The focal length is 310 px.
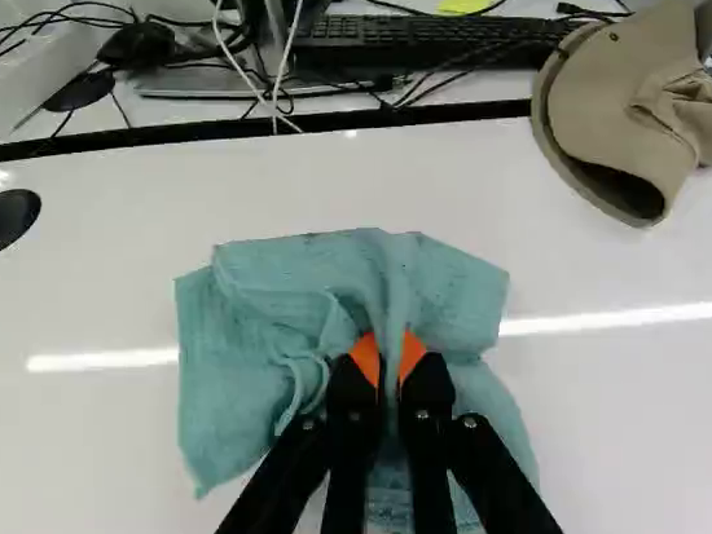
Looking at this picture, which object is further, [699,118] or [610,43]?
[610,43]

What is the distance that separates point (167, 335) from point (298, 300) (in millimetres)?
103

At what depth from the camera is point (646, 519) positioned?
138mm

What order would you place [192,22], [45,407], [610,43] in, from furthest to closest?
[192,22] > [610,43] > [45,407]

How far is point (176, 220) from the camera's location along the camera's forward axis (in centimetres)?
29.4

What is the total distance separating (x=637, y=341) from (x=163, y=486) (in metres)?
0.317

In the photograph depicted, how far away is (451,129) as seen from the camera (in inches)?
13.74

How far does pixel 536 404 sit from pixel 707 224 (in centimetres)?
25.0

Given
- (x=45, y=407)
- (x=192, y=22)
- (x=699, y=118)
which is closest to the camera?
(x=45, y=407)

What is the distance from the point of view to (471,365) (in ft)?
0.588

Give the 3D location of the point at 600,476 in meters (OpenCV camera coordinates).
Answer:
(0.140, 0.120, 0.153)

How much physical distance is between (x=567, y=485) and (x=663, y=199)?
0.257 metres

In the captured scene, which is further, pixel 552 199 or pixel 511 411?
pixel 552 199

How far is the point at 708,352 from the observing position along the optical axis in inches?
7.27

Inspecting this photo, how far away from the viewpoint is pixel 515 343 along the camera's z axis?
204mm

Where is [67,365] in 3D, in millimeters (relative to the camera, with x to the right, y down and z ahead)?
(-196, 68, 220)

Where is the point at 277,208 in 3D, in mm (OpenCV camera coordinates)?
(-70, -52, 294)

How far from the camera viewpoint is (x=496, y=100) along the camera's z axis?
36.9 cm

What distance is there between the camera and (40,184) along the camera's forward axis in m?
0.336

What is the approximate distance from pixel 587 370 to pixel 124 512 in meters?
0.290

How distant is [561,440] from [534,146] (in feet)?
0.954

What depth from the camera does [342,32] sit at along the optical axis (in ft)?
1.352

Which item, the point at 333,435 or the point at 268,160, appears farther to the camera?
the point at 268,160
